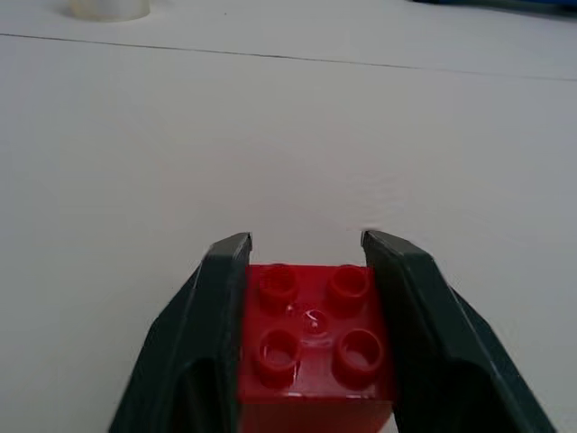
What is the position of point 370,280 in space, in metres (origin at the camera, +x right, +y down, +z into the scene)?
(0.020, 0.015, 0.083)

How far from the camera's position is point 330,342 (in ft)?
0.242

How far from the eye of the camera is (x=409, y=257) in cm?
7.2

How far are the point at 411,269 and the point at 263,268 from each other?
33mm

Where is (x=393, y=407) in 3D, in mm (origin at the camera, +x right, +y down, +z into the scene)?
(22, 37, 69)

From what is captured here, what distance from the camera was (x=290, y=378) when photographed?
0.069 meters

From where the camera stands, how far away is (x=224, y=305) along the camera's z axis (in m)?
0.061

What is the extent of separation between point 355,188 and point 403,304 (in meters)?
0.105

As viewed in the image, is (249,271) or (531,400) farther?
(249,271)

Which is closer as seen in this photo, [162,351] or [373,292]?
[162,351]

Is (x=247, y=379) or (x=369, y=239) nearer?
(x=247, y=379)

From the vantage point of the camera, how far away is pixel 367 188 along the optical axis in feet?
0.550

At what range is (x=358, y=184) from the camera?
0.170 meters

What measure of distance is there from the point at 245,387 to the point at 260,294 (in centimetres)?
1.9

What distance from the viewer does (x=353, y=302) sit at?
0.252 feet

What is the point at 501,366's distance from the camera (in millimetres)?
57

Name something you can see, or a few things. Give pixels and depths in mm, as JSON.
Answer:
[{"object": "red cube", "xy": [314, 338], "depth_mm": 74}]
